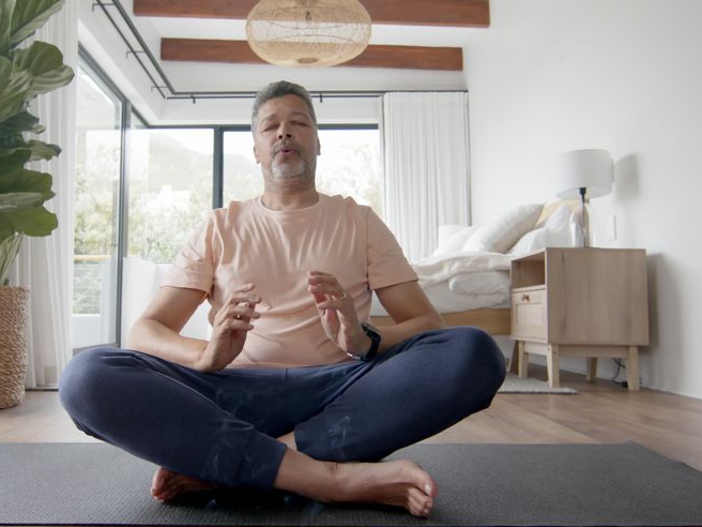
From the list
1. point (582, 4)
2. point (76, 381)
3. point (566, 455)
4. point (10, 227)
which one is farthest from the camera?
point (582, 4)

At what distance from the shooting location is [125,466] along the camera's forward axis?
4.52 ft

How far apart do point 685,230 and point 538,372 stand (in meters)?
1.35

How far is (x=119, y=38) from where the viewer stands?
16.3ft

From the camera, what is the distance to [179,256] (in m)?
1.40

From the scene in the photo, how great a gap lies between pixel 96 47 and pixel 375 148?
2.96 meters

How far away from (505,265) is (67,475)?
2.85 metres

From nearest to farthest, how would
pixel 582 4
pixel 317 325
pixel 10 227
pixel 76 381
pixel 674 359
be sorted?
pixel 76 381
pixel 317 325
pixel 10 227
pixel 674 359
pixel 582 4

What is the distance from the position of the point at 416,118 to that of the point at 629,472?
17.1 feet

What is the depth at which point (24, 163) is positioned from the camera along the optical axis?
7.84ft

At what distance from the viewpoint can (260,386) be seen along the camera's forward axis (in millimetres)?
1184

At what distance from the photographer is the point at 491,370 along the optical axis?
3.66ft

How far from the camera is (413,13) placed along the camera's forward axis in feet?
18.0

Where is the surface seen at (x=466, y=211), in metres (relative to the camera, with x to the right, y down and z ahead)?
(1.08, -0.49, 6.21)

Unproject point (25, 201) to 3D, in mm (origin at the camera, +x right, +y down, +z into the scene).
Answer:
(-1225, -232, 2326)

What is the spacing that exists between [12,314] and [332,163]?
14.7ft

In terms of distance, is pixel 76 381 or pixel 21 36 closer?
pixel 76 381

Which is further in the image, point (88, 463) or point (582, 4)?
point (582, 4)

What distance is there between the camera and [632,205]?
3345mm

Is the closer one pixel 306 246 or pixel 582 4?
pixel 306 246

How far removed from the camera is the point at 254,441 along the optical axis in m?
1.00

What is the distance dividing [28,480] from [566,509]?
101cm

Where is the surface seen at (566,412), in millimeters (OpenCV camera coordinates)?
(760, 531, 2348)
